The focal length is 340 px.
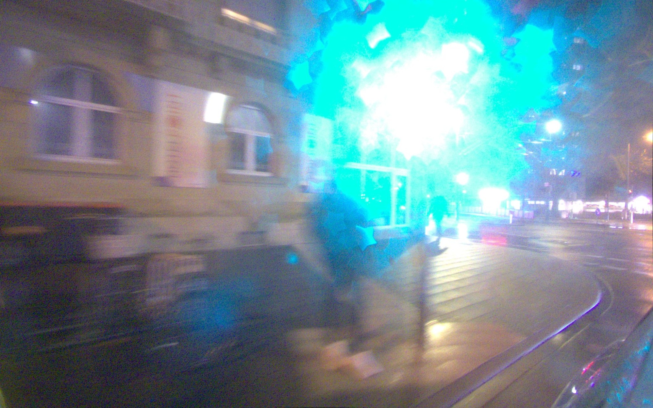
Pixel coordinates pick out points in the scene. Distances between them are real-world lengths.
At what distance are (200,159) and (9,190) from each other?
3.35 m

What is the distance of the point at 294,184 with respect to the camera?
9503mm

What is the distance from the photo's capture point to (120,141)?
7.00 meters

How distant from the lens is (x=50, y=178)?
612cm

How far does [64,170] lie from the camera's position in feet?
20.4

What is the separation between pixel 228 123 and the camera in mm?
8232

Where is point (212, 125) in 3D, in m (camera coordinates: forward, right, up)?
(7.99, -2.61, 1.71)

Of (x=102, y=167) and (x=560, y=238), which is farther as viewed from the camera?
(x=560, y=238)

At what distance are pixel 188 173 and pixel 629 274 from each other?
32.9 feet

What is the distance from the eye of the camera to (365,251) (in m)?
8.74

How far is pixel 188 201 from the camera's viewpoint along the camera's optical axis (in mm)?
7675

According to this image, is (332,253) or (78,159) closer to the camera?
(78,159)

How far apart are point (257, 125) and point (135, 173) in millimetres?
3275

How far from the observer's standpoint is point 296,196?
9.55m

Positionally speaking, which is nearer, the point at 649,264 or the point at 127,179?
the point at 127,179

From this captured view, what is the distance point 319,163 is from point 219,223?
3.44 metres

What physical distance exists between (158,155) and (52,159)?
71.2 inches

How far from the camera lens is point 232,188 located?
8.33 m

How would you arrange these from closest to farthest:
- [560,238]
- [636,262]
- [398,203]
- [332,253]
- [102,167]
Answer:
[102,167]
[332,253]
[636,262]
[398,203]
[560,238]

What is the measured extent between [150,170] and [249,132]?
8.81ft

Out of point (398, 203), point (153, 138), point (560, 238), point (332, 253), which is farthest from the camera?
point (560, 238)

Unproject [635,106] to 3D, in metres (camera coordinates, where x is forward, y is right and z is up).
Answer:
(50.18, 46.58, 13.40)

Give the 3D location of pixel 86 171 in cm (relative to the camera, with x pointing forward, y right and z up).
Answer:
(642, -447, 52)
